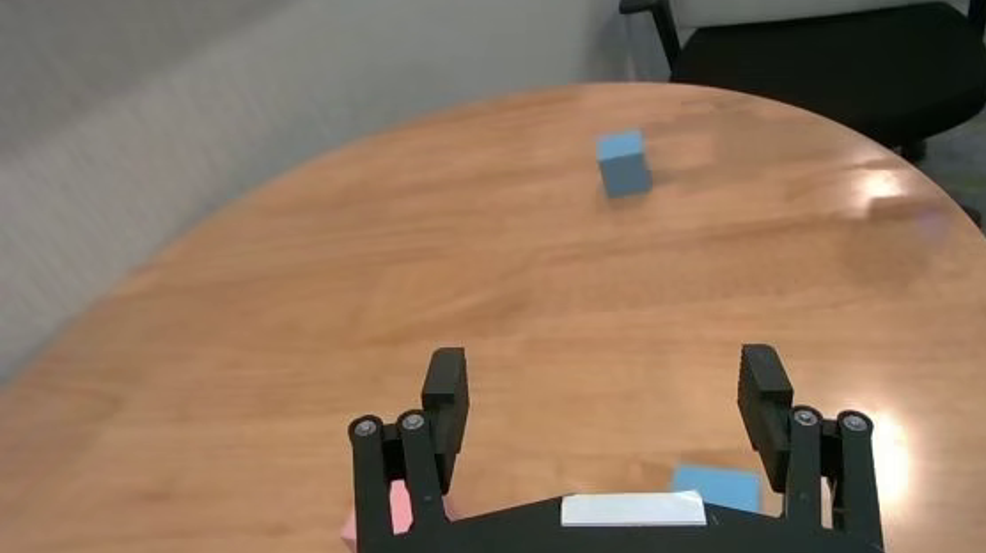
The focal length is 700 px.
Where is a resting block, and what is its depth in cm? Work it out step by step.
Location: (621, 151)
Endpoints: (617, 134), (630, 193)
Size in pixels = √((630 - 617)² + (193 - 134)²) = 60 px
Physical size ≈ 4.0 cm
Depth = focal length × physical size / size in pixels = 700 × 4.0 / 60 = 46.7 cm
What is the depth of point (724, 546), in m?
0.098
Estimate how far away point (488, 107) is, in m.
0.631
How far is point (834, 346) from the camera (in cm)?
31.6
